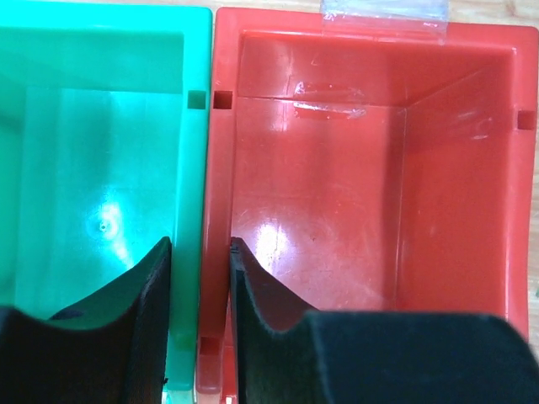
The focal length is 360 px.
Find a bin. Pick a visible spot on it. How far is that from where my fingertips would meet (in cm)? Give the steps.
Where the fingertips would meet: pixel (203, 247), depth ≈ 14.9 cm
Bin: pixel (374, 121), depth ≈ 20.3 cm
Forward = object depth - fingertip depth = 20.3 - 14.9 = 5.4 cm
Right of the fingertips ≈ 9.4 cm
Down from the fingertips ≈ -6.4 cm
Distance = √(forward² + right² + down²) = √(5.4² + 9.4² + (-6.4)²) = 12.6 cm
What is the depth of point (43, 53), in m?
0.160
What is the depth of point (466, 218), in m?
0.154
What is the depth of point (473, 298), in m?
0.148
